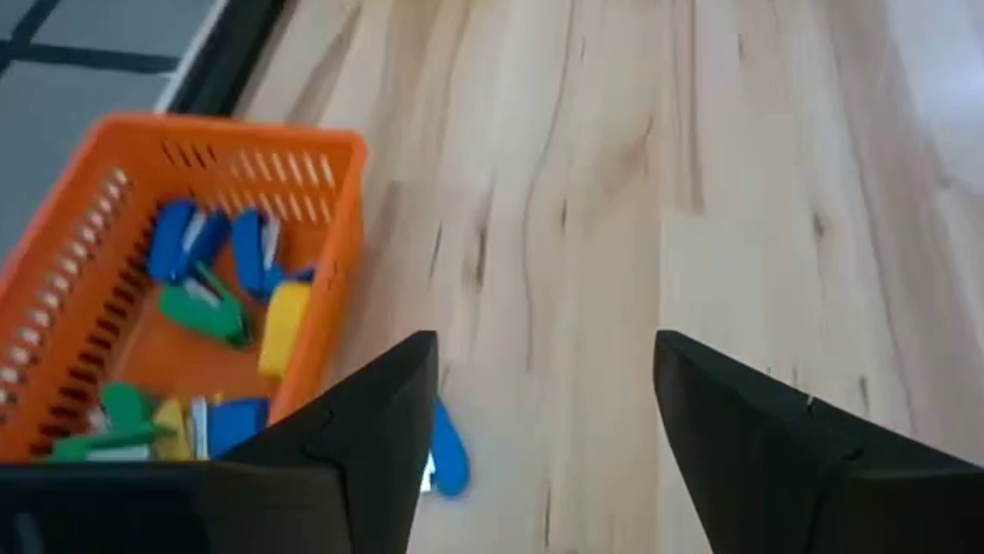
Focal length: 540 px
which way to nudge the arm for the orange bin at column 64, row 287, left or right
The orange bin at column 64, row 287? left.
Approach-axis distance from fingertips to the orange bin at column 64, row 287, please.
Approx. 9.0 cm.
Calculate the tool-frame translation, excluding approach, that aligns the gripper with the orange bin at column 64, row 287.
Move the gripper 17.7 cm left and 2.5 cm down.
